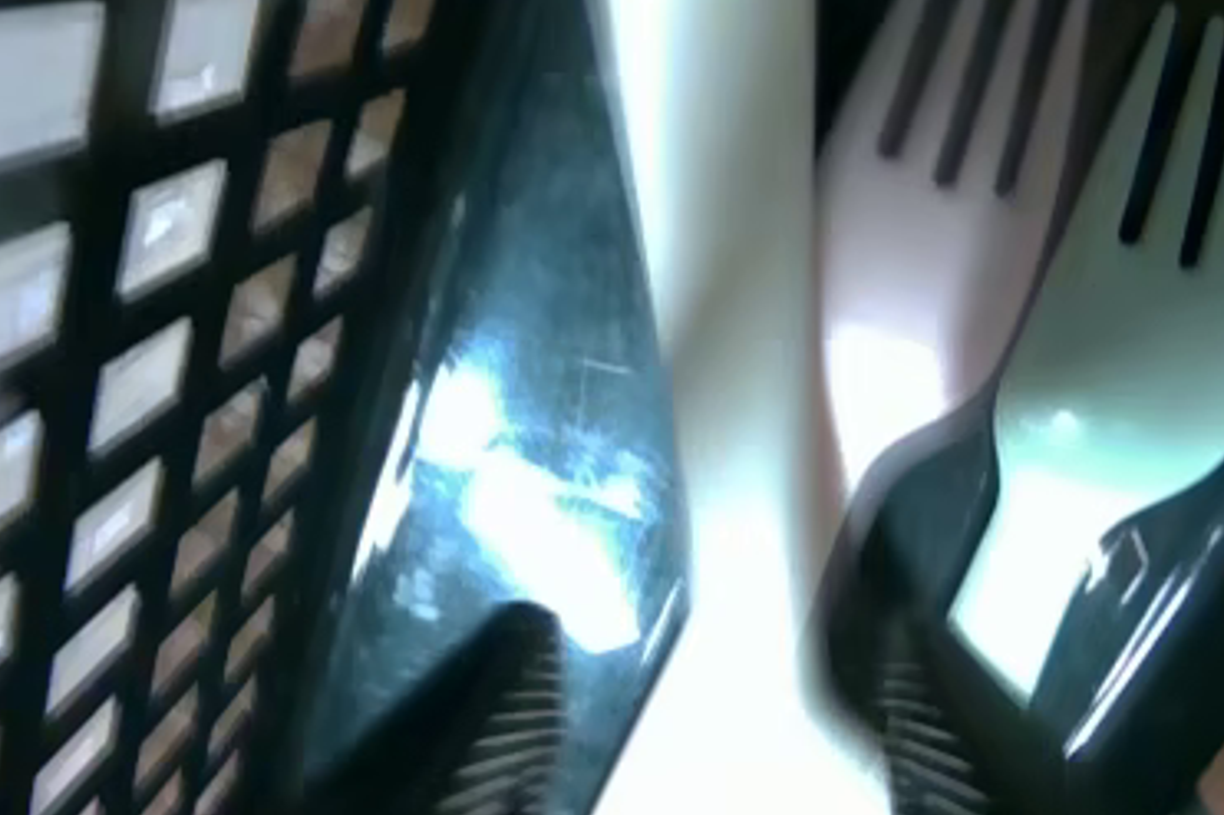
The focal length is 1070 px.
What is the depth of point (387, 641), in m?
0.145
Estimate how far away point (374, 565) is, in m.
0.140
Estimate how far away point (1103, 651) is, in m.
0.134
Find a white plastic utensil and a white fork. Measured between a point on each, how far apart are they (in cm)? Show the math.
White plastic utensil: pixel (1133, 384), depth ≈ 10.9 cm
White fork: pixel (935, 245), depth ≈ 10.5 cm
Offset across the image ≈ 2.5 cm
Depth offset = 10.9 - 10.5 = 0.4 cm
Straight-line distance = √(offset across the image² + depth offset²) = √(2.5² + 0.4²) = 2.5 cm
